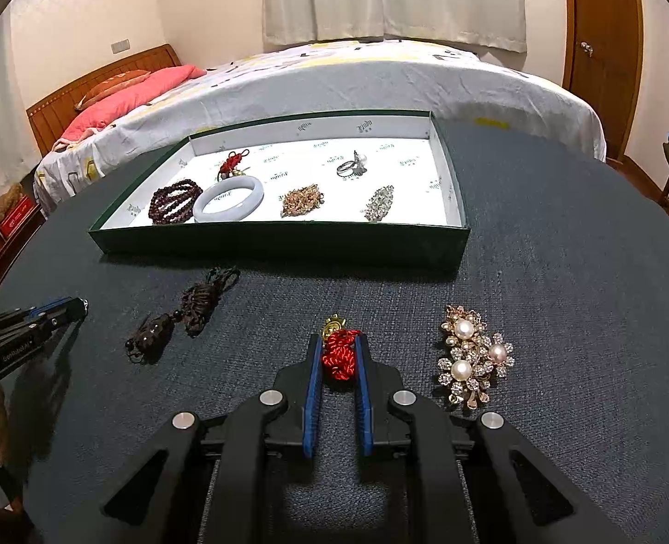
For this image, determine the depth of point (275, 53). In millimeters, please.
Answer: 1354 mm
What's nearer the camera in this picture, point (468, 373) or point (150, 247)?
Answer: point (468, 373)
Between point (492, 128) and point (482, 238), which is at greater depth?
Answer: point (492, 128)
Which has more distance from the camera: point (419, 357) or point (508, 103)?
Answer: point (508, 103)
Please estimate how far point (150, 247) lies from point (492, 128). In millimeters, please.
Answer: 481 mm
